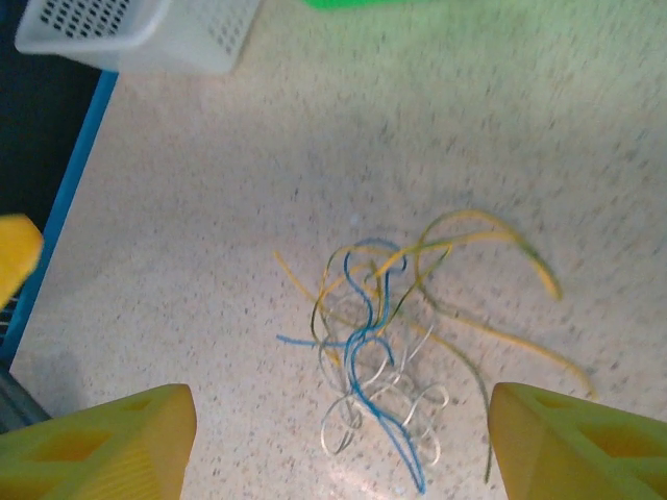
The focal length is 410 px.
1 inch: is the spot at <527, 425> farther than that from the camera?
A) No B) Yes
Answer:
B)
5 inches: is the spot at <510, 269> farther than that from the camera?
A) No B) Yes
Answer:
B)
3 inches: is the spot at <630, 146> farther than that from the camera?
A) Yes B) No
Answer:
A)
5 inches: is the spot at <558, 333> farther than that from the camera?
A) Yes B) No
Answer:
A)
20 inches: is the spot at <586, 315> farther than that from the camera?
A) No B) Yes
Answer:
A)
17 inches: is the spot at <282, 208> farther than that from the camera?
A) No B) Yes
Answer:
A)
